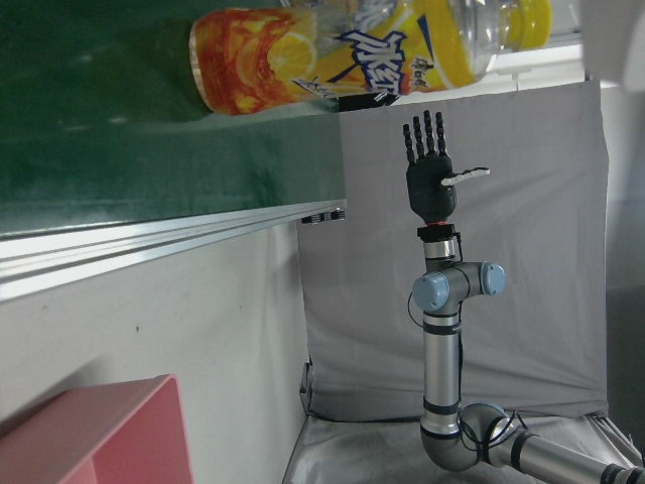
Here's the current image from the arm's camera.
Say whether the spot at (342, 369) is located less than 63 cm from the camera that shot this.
No
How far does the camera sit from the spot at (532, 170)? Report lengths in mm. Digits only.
1369
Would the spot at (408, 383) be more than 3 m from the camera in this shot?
No
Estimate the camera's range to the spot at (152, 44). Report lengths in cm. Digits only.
23.7
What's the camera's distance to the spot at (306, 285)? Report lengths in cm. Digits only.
152.9
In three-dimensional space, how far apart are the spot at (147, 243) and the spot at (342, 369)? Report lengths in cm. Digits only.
140.4
